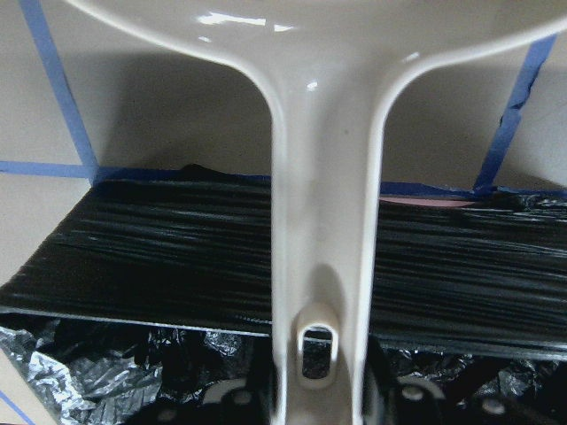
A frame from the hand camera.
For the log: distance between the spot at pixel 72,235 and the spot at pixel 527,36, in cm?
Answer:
Approximately 22.5 centimetres.
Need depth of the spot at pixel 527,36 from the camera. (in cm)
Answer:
15.0 centimetres from the camera.
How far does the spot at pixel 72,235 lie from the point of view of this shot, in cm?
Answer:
Looks like 21.6 centimetres.
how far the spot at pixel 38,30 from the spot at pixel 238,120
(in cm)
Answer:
About 10.5 centimetres, straight-line.
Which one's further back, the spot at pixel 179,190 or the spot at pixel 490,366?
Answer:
Probably the spot at pixel 490,366.
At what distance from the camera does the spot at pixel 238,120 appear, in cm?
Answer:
22.4 centimetres, roughly.
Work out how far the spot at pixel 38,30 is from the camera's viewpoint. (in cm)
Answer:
Its depth is about 19.8 centimetres.
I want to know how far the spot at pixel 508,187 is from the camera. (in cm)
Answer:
Around 24.0 centimetres.
